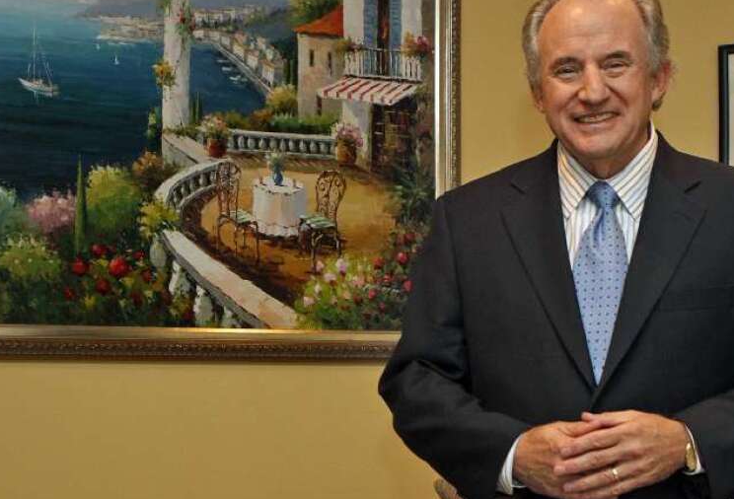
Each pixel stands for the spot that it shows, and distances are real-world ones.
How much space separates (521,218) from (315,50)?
1.80 m

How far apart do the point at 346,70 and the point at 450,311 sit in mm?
1847

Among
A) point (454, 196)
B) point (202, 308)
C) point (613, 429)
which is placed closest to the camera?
point (613, 429)

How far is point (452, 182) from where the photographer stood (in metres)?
3.99

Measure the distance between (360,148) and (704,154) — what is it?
0.95m

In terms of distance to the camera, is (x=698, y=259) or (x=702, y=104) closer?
(x=698, y=259)

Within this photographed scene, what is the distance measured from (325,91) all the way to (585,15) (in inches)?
70.6

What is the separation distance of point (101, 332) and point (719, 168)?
179 centimetres

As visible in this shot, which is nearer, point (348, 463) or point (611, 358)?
point (611, 358)

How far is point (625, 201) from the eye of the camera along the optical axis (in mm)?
2093

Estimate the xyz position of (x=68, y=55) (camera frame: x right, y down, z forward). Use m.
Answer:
(-0.68, -0.44, 3.53)

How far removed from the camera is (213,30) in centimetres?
371

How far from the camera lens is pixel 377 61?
12.9ft

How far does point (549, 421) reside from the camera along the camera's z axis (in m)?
2.00

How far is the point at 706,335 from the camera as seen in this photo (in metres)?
1.99

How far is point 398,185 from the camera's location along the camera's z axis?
394 cm

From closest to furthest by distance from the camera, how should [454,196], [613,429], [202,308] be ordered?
1. [613,429]
2. [454,196]
3. [202,308]

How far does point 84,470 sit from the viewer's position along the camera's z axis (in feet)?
11.4

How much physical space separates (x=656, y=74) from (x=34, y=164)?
1.73 m

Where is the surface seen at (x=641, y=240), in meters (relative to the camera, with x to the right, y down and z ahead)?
(0.37, -0.01, 2.03)

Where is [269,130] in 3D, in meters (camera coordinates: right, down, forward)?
(-0.24, -0.29, 3.77)

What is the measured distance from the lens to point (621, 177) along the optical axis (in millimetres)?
2110

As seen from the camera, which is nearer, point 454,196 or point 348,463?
point 454,196
